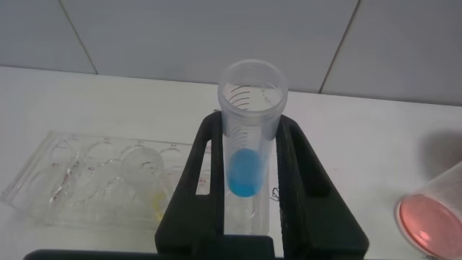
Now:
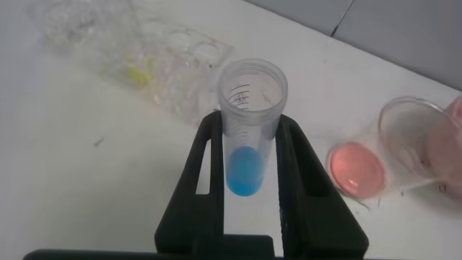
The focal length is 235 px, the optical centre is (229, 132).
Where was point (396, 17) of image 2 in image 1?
[377, 63]
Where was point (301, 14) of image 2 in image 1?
[286, 82]
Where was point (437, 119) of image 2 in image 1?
out of view
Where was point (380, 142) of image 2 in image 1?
[427, 182]
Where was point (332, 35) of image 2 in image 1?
[320, 91]
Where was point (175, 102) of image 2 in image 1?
hidden
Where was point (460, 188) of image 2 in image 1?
out of view
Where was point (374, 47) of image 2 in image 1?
[362, 91]
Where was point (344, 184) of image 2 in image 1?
[433, 247]
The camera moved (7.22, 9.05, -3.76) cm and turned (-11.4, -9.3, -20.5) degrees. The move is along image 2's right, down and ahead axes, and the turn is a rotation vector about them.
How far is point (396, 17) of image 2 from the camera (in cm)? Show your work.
In image 1: (377, 63)
Lens distortion: small
Corrected for the turn = (377, 63) rotated by (11.4, 9.3, 20.5) degrees = (477, 74)
Shift in x = 477 - 396 = 81 px
Pixels from centre = 477 - 229 = 248 px
Depth = (focal length · move right - pixels from centre · move ahead) / shift = (235 · 7.22 - 248 · (-3.76)) / 81 = (1696.7 - (-932.48)) / 81 = 2629.18 / 81 = 32.5 cm
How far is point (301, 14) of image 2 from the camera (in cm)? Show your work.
In image 1: (286, 82)
Lens distortion: small
Corrected for the turn = (286, 82) rotated by (11.4, 9.3, 20.5) degrees = (357, 60)
Shift in x = 357 - 301 = 56 px
Pixels from centre = 357 - 229 = 128 px
Depth = (focal length · move right - pixels from centre · move ahead) / shift = (235 · 7.22 - 128 · (-3.76)) / 56 = (1696.7 - (-481.28)) / 56 = 2177.98 / 56 = 38.9 cm
